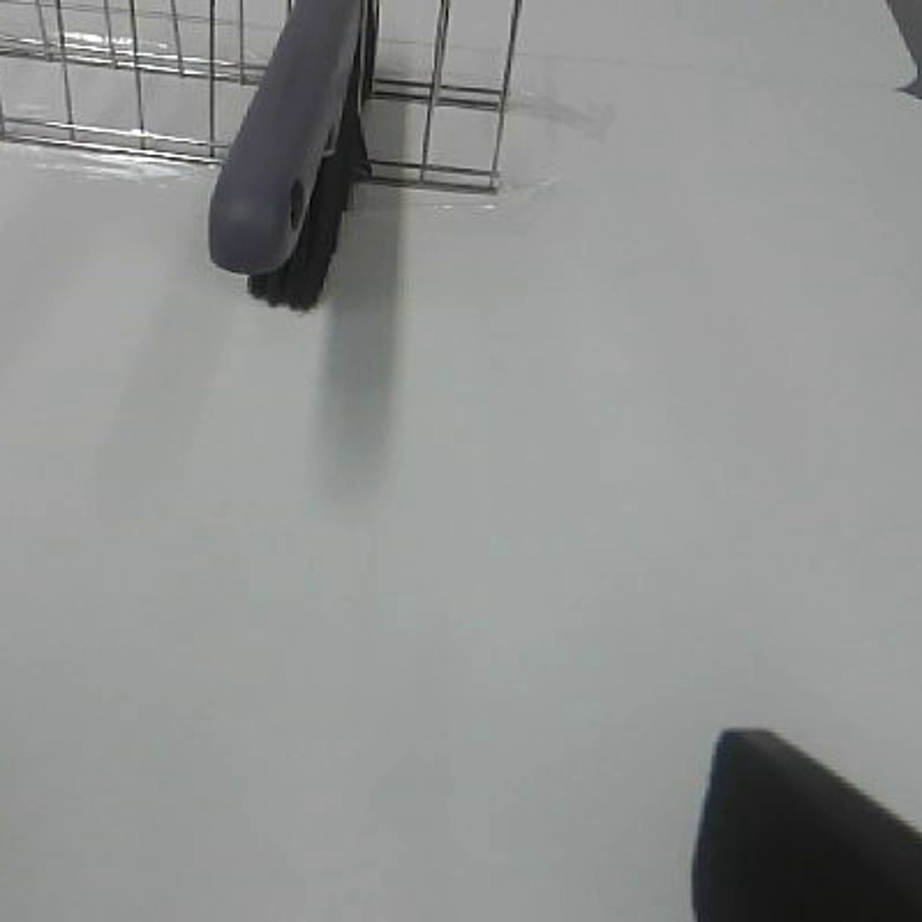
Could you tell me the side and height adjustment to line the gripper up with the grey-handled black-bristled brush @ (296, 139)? 0.9 cm to the left, 5.2 cm up
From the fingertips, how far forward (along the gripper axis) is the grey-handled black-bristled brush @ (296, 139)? 29.5 cm
